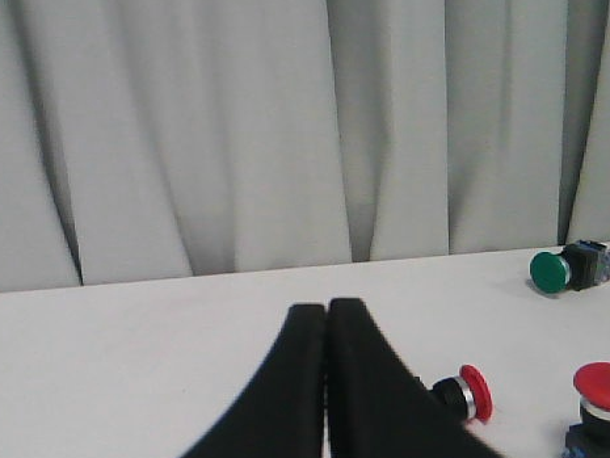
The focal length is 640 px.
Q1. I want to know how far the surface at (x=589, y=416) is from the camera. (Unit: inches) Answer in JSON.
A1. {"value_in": 13.8}

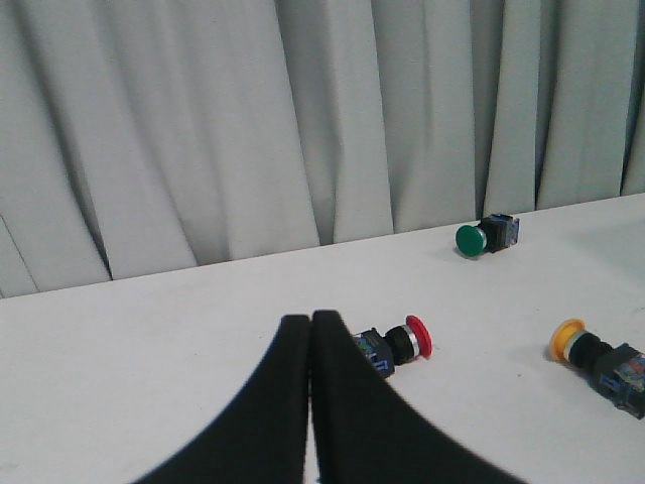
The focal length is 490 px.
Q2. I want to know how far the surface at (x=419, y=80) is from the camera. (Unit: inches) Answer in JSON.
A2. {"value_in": 23.2}

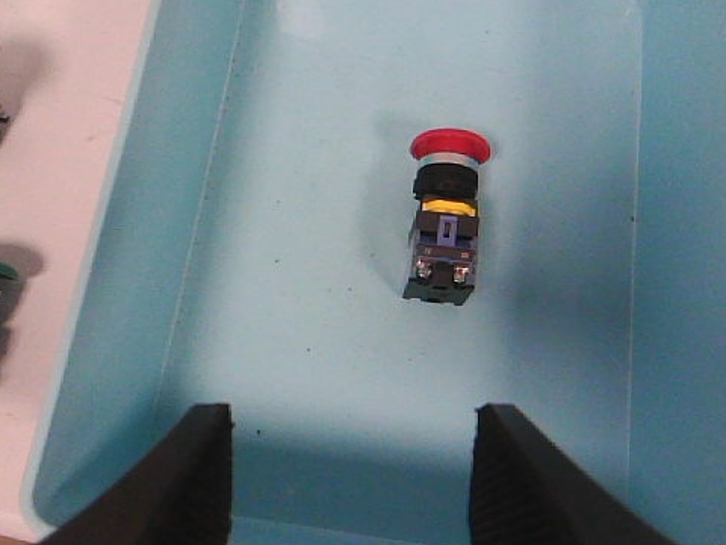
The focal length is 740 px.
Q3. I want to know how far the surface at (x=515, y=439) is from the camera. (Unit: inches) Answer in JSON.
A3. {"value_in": 3.9}

